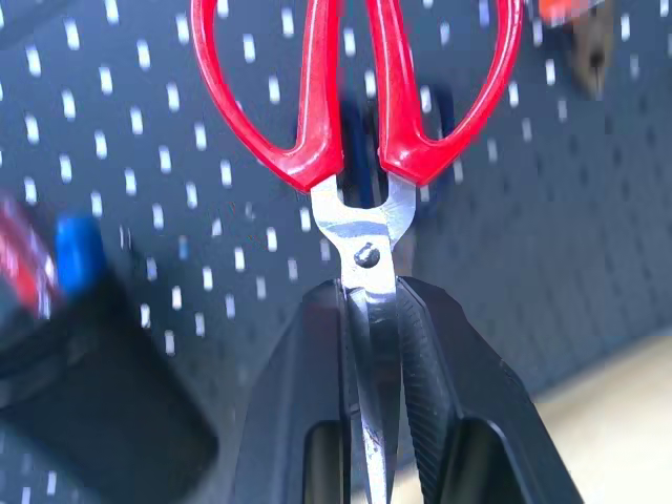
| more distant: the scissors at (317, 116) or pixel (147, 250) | pixel (147, 250) |
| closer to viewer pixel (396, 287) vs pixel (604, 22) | pixel (396, 287) |
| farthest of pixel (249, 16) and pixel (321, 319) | pixel (249, 16) |
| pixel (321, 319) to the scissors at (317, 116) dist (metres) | 0.05 |
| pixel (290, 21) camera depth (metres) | 0.20 |
